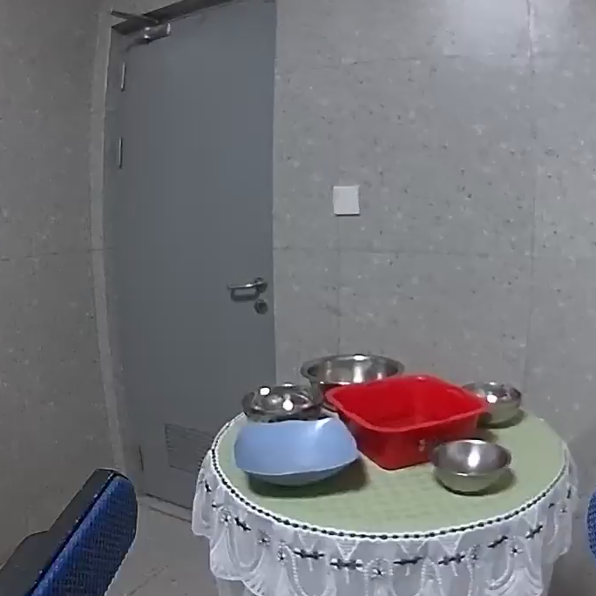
the shiny steel bowl at (x=467, y=463) width (real) = 0.094 meters.
